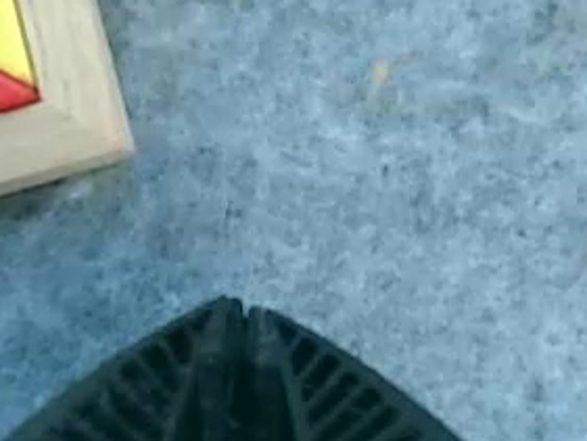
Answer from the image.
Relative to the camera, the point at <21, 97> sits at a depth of 13.2 cm.
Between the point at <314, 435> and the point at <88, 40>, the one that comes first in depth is the point at <314, 435>.
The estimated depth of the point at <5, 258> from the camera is 13.9 cm.
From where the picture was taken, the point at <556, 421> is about 13.8 cm away.
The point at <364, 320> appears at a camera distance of 13.9 cm.
